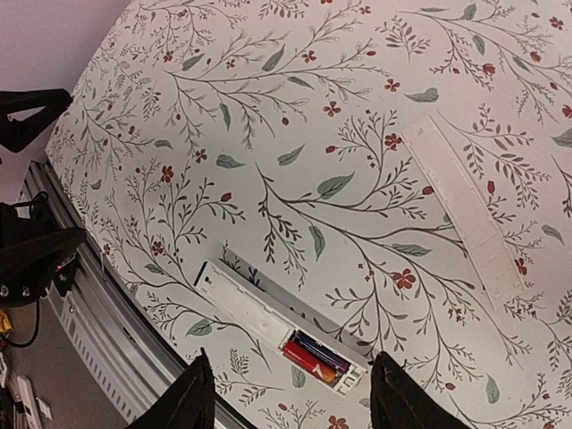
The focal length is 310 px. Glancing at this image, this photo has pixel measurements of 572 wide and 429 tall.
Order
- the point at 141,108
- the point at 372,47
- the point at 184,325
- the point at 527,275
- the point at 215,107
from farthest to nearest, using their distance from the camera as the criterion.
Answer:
the point at 141,108 > the point at 215,107 > the point at 184,325 > the point at 372,47 > the point at 527,275

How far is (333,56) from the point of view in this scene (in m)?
0.248

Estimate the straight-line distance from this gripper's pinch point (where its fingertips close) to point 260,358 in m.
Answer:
0.161

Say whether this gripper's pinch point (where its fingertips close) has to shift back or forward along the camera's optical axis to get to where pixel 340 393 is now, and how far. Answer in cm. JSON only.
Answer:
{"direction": "forward", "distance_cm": 9.5}

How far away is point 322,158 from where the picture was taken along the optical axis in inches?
9.43

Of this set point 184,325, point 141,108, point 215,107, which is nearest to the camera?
point 184,325

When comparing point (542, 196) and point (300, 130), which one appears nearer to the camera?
point (542, 196)

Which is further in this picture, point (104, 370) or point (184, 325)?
point (104, 370)

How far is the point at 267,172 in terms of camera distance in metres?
0.256

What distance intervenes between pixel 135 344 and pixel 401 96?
0.363 m

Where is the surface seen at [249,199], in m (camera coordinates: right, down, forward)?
(-0.032, -0.011, 0.259)

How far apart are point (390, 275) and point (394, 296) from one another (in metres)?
0.015

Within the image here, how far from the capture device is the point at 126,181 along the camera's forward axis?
0.325 metres

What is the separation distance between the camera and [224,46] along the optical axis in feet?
0.979

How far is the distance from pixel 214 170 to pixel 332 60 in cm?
14.8

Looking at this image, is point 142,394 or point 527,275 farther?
point 142,394

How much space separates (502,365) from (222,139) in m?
0.306

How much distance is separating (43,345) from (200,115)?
1.562 feet

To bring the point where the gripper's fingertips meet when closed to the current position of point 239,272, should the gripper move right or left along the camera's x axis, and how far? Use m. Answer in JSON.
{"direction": "left", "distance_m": 0.041}

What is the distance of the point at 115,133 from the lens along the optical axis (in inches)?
13.73

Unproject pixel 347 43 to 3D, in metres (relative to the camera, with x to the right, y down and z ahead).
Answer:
(0.054, -0.154, 0.245)

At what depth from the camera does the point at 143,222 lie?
0.304m

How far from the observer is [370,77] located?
233 millimetres

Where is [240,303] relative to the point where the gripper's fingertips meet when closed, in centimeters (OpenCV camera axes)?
(-3.7, 1.7, 12.9)

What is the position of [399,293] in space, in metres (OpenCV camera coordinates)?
(0.081, 0.058, 0.204)

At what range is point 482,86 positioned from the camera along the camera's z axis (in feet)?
0.646

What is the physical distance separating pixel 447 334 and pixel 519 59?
234 mm
